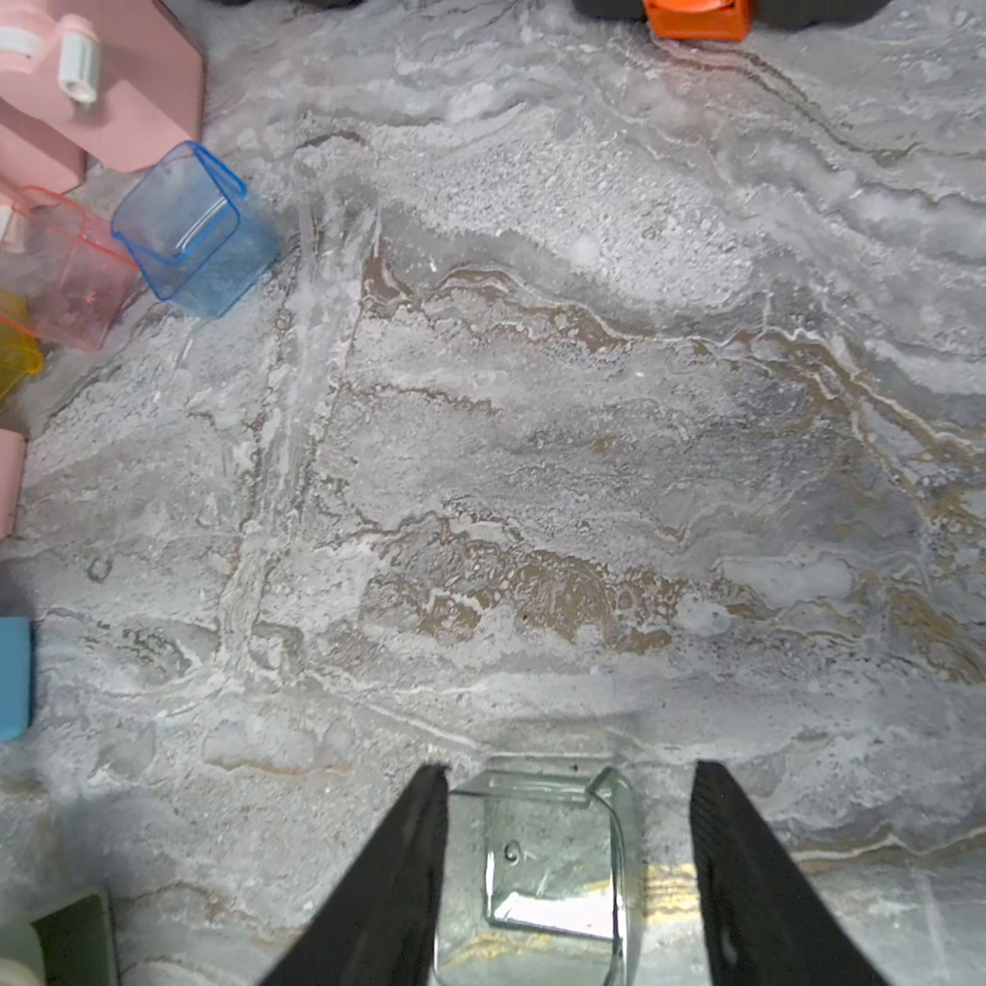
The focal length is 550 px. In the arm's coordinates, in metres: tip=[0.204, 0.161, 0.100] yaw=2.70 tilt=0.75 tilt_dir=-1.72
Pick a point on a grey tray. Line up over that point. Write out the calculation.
Grey tray: pixel (542, 873)
Spot straight below the gripper: (650, 719)
Gap right in the picture ≈ -0.037 m
Gap up in the picture ≈ -0.045 m
Picture right, in the arm's axes = (cos(yaw), sin(yaw)) = (cos(2.70), sin(2.70)) = (-0.904, 0.427)
Picture up, in the arm's axes = (-sin(yaw), cos(yaw)) = (-0.427, -0.904)
Move = gap right × picture right + gap up × picture up = -0.037 × (-0.904, 0.427) + (-0.045) × (-0.427, -0.904) = (0.053, 0.025) m
Target = tip + move = (0.204, 0.161) + (0.053, 0.025) = (0.257, 0.186) m
Distance to move = √(0.053² + 0.025²) = 0.059 m
Already lined up (within 0.02 m)? 0.059 ≥ 0.02, so no
